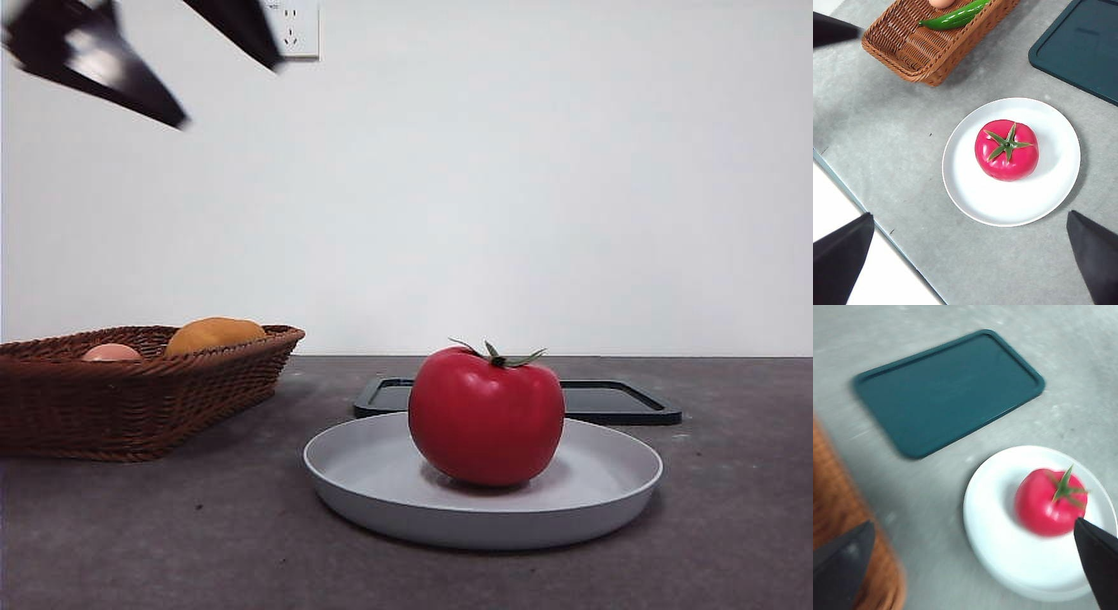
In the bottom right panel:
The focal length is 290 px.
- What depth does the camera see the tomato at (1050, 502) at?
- The camera is 296 mm from the tomato at (1050, 502).
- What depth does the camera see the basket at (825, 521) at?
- It's 316 mm away.
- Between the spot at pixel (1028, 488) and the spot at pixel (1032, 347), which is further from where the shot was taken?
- The spot at pixel (1032, 347) sits farther back.
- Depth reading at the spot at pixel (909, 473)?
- Close to 366 mm.
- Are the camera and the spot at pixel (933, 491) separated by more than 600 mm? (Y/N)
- N
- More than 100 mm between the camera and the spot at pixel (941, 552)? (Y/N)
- Y
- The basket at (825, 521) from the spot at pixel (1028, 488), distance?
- About 221 mm.
